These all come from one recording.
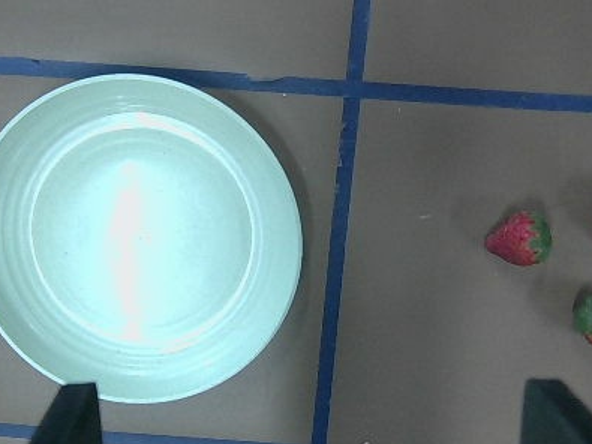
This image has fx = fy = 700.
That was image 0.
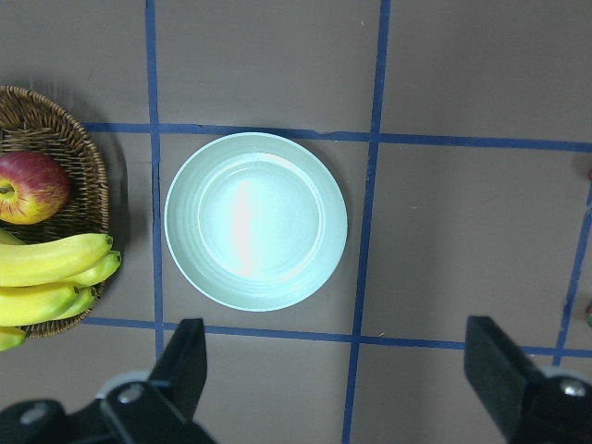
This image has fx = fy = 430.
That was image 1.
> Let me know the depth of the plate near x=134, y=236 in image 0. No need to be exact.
About 426 millimetres from the camera.
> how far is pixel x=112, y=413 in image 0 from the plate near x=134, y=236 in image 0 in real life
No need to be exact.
My estimate is 124 millimetres.
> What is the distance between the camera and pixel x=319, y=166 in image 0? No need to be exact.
Roughly 426 millimetres.
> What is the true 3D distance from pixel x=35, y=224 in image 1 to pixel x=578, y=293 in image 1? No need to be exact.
The distance is about 624 millimetres.
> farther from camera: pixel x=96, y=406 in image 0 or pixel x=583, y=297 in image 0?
Pixel x=583, y=297 in image 0 is further away.
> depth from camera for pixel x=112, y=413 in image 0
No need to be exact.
It's 457 millimetres away.
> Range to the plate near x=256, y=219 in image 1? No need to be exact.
The depth is 484 millimetres.
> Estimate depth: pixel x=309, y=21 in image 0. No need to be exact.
It's roughly 409 millimetres from the lens.
